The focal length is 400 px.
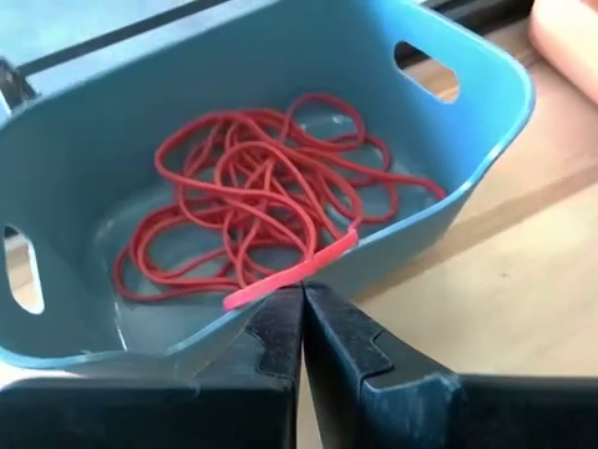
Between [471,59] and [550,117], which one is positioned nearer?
[471,59]

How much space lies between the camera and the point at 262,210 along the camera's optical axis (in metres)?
0.161

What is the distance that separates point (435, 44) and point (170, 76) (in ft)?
0.318

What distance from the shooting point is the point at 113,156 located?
0.156 m

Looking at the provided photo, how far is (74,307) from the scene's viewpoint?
0.142 metres

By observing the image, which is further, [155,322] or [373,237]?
[155,322]

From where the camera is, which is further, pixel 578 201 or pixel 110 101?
pixel 578 201

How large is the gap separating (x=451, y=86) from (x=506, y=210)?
2.76 inches

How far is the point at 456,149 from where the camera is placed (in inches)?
6.30

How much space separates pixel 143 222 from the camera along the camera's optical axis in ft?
0.542

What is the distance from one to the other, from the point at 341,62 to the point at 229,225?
0.085 metres

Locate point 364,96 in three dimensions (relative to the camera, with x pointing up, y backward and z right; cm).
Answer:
(5.7, -18.4, 2.9)

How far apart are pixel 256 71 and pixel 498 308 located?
132mm

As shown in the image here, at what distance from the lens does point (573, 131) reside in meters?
0.195

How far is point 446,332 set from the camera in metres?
0.153

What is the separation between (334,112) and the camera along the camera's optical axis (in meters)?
0.191

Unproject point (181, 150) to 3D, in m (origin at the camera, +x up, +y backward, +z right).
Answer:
(0.031, -0.167, -0.050)

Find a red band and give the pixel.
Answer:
(289, 270)
